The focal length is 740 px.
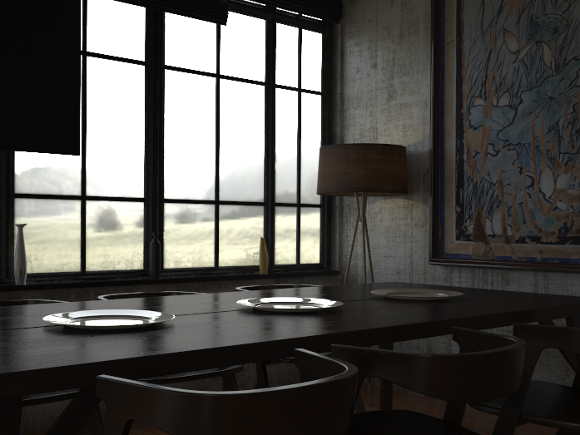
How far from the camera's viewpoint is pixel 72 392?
3.44 m

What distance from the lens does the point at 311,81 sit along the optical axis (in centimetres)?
676

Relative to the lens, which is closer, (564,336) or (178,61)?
(564,336)

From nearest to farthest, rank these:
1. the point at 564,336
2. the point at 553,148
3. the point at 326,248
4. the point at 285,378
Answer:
the point at 564,336
the point at 553,148
the point at 285,378
the point at 326,248

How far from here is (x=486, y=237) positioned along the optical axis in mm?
5661

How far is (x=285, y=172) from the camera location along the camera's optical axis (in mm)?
6539

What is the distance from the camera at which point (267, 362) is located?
15.0ft

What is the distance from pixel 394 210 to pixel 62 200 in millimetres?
2807

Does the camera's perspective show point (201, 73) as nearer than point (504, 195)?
No

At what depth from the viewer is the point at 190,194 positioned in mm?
5857

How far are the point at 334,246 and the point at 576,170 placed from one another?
2.39 meters

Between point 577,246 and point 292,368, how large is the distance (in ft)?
8.56

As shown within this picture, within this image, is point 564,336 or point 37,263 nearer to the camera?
point 564,336

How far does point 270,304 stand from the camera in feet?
12.4

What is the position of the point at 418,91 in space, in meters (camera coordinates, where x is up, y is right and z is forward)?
(1.05, 1.07, 6.24)

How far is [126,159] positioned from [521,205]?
2928 millimetres

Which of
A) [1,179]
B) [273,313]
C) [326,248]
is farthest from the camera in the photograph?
[326,248]

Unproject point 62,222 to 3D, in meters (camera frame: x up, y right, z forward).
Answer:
(-0.03, -1.60, 5.13)

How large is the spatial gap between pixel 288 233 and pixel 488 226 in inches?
69.6

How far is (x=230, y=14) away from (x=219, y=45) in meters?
0.30

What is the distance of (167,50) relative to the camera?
5.72 meters

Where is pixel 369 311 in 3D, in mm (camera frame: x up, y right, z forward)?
(-447, 374, 3513)

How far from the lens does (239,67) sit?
6200mm
